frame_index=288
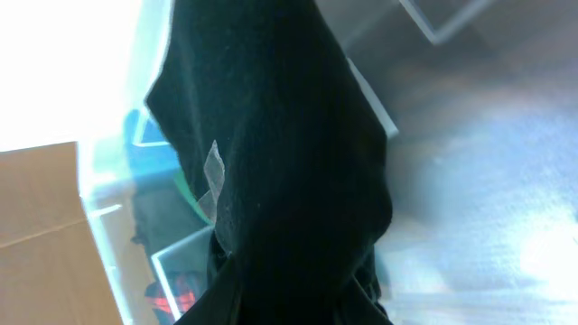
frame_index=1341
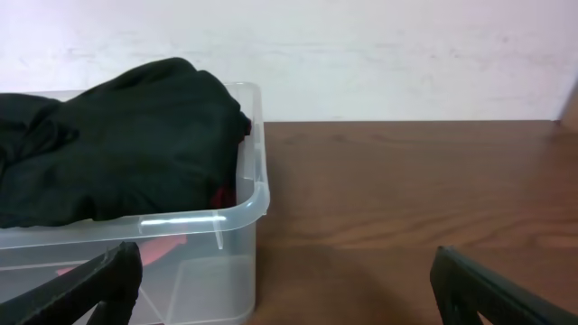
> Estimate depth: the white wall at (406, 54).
21.8 in
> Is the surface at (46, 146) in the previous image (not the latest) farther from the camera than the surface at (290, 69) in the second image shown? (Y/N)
Y
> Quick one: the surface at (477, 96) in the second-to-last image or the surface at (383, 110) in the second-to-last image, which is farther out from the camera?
The surface at (383, 110) in the second-to-last image
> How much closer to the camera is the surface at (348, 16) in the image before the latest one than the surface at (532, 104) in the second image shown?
16.3 in
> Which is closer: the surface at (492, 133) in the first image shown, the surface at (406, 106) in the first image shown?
The surface at (492, 133) in the first image shown
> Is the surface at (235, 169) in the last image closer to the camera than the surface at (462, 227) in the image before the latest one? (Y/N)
N
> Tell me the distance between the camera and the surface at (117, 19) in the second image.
21.2 in
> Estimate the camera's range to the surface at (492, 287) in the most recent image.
2.6 in
